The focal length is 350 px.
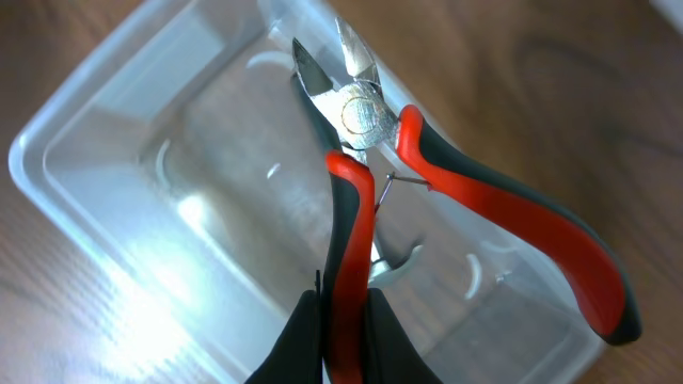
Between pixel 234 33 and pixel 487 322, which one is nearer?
pixel 234 33

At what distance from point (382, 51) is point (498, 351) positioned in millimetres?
278

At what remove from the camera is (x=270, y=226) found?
0.946 ft

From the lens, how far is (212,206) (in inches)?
11.24

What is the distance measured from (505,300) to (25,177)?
16.24 inches

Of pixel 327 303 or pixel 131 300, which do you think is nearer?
pixel 327 303

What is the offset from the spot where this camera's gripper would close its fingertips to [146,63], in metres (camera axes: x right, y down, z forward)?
(-0.112, -0.109, 0.107)

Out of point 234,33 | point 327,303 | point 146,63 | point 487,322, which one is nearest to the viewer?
point 327,303

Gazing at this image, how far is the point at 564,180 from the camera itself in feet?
0.965

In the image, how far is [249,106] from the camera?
279 millimetres

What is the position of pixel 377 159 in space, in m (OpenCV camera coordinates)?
(0.032, -0.026, 0.287)

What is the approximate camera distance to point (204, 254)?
0.947 feet

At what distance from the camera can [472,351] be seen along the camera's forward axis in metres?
0.304

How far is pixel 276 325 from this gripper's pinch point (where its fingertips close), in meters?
0.223

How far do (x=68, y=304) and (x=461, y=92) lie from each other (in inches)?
14.68

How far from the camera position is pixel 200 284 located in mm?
291

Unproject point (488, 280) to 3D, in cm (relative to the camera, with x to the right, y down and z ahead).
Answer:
(13.0, 7.8, 29.9)

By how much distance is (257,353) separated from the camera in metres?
0.297

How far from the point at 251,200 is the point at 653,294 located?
363mm

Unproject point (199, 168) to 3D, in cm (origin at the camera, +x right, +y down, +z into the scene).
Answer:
(-11.4, -1.8, 28.2)

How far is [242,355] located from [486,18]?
0.349 metres

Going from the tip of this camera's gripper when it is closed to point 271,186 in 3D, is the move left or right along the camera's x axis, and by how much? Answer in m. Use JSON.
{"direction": "left", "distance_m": 0.055}

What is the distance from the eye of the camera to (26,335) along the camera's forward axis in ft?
0.949

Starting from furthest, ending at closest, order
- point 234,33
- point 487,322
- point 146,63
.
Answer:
point 487,322 > point 234,33 > point 146,63

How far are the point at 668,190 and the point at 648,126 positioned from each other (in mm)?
59

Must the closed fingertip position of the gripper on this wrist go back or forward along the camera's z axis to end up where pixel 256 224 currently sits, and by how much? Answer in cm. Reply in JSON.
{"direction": "forward", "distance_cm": 19.3}

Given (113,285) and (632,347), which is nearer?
(113,285)
